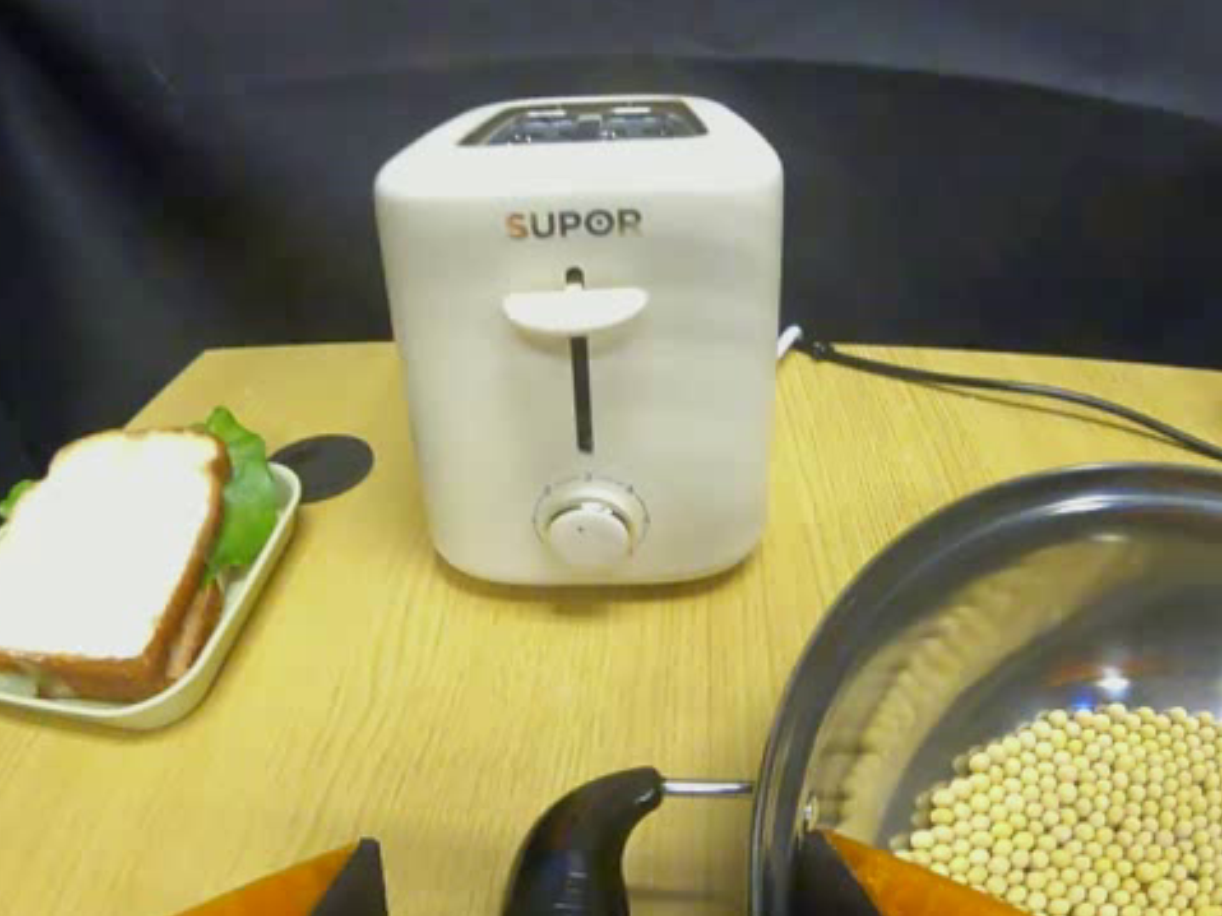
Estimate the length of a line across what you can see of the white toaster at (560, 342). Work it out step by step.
Real span ≈ 10.8 cm
Opposite edges: (398, 348), (776, 335)
Span in pixels = √((776 - 398)² + (348 - 335)²) = 378 px
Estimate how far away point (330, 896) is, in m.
0.12
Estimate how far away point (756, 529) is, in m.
0.27
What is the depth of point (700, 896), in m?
0.18
